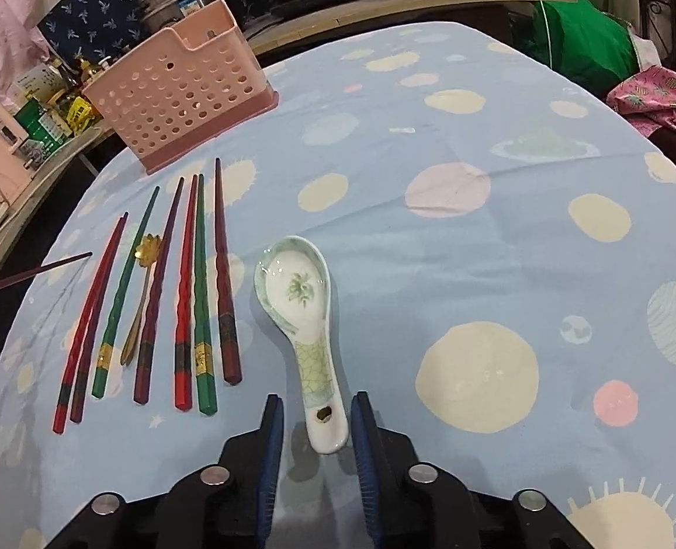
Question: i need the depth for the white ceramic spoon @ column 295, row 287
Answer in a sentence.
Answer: It's about 175 mm away.

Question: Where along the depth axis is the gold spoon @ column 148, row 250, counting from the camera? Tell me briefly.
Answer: Looks like 261 mm.

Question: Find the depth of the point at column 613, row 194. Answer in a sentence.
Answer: That's 155 mm.

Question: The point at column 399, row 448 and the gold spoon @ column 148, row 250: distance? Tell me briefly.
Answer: approx 252 mm

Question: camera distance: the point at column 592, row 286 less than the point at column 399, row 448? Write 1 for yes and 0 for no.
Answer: 0

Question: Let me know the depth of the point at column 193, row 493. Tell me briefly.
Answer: Maybe 62 mm.

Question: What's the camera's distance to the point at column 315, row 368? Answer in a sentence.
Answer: I'd say 144 mm.

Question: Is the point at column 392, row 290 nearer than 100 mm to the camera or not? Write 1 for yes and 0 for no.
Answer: 0

